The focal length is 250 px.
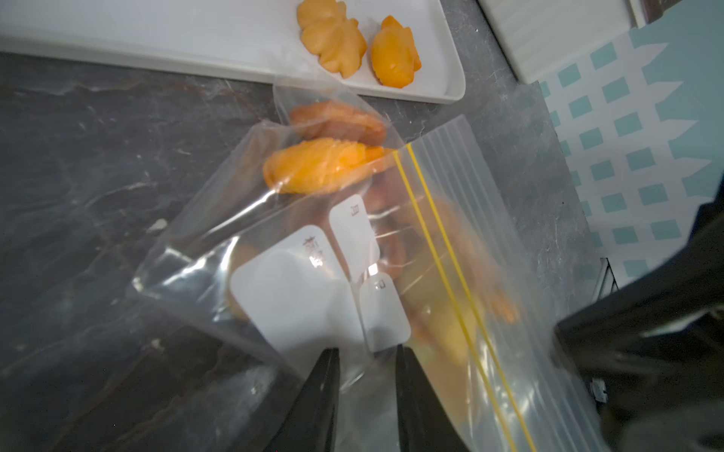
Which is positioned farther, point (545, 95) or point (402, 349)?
point (545, 95)

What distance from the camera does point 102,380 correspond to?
0.067 m

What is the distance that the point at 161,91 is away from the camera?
0.091 meters

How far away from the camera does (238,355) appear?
0.287 feet

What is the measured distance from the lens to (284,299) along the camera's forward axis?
8.5 cm

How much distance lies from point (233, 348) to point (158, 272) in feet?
0.110

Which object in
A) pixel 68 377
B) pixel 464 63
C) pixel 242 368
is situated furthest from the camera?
pixel 464 63

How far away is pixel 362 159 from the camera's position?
11.7 cm

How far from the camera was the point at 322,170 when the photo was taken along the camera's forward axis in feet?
0.342

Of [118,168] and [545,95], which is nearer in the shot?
[118,168]

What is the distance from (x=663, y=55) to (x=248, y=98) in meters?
0.616

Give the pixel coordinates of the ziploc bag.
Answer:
[490,234]

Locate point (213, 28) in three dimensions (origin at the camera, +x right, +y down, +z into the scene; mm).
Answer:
(-63, -74, 105)

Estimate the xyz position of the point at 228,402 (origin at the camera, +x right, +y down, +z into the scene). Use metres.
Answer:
(-0.045, 0.056, 0.083)

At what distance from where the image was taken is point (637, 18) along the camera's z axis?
0.281 meters

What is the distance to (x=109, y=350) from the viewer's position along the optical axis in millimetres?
69

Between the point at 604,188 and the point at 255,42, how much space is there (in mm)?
609

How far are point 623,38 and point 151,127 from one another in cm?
65.3
